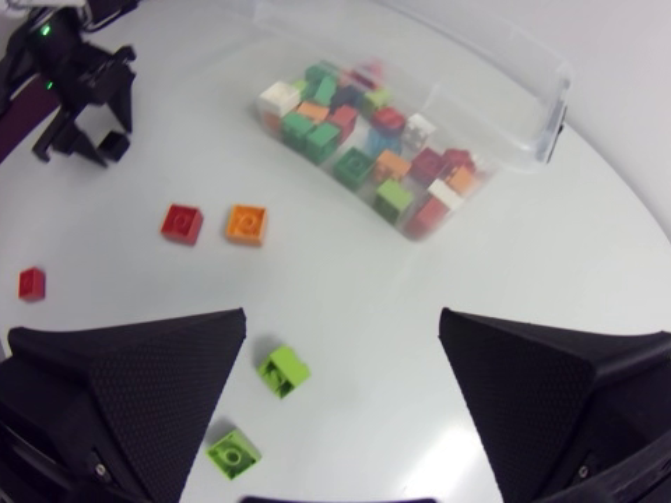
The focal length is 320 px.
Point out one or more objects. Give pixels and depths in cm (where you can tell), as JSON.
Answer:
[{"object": "green bricks", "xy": [284, 370], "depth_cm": 21.9}, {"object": "container", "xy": [548, 97]}]

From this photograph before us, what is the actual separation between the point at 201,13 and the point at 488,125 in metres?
0.653

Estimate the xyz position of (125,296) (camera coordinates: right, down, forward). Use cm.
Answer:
(-20.4, 4.6, 25.9)

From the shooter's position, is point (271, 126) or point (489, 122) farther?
point (271, 126)

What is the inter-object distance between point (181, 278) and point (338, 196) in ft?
0.579

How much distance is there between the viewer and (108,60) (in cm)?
23.1

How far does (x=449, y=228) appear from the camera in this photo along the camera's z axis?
31.8 cm

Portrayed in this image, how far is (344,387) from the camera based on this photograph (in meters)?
0.249

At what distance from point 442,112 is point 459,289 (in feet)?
0.630

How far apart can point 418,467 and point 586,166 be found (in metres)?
0.504

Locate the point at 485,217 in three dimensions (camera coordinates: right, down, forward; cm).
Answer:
(16.9, -3.7, 32.9)

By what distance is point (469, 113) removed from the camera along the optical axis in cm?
14.0

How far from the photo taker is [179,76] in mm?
386

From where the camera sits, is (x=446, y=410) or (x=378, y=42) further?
(x=378, y=42)

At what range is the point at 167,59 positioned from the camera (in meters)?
0.404

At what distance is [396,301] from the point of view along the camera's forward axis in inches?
11.14

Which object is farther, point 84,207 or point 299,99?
point 84,207

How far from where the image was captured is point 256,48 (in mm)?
422
